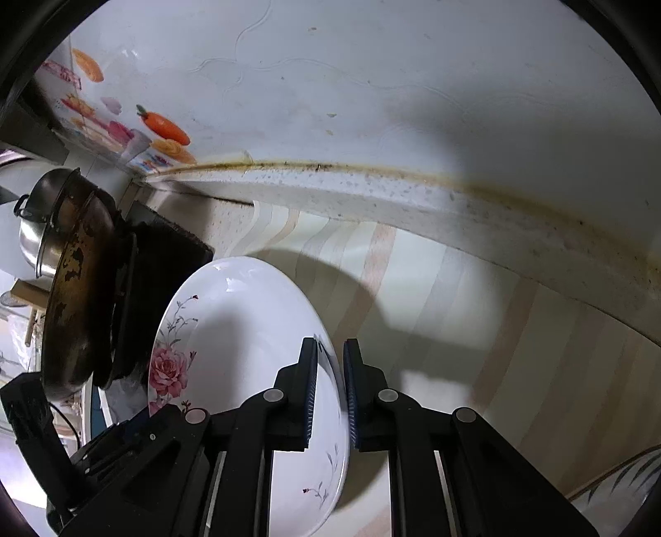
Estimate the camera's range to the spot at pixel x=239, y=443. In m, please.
0.055 meters
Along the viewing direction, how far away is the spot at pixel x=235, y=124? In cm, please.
12.4 centimeters
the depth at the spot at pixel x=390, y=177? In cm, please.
11.0 centimeters
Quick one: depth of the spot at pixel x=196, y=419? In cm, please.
6.3 centimeters
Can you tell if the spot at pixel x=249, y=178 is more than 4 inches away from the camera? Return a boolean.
true
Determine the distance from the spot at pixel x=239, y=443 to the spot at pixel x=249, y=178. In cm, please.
17.6 centimeters
